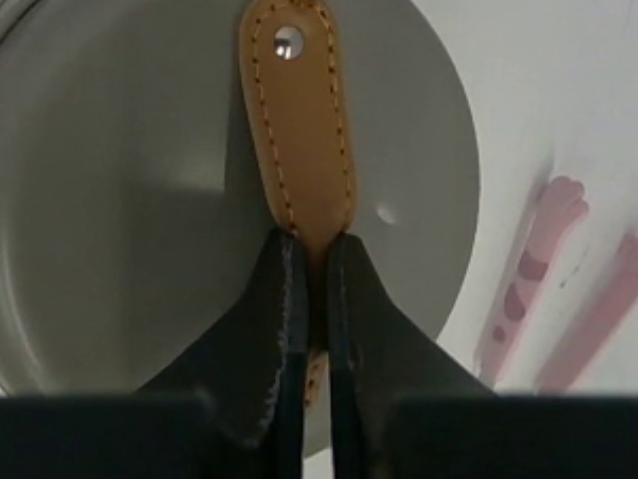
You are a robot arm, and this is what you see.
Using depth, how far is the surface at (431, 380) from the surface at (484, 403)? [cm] roughly 5.0 centimeters
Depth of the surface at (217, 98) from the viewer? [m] roughly 0.147 meters
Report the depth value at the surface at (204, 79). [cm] roughly 14.5 centimeters
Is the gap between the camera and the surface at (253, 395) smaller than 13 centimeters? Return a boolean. true
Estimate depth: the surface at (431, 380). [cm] roughly 8.5 centimeters
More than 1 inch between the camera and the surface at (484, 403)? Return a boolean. true
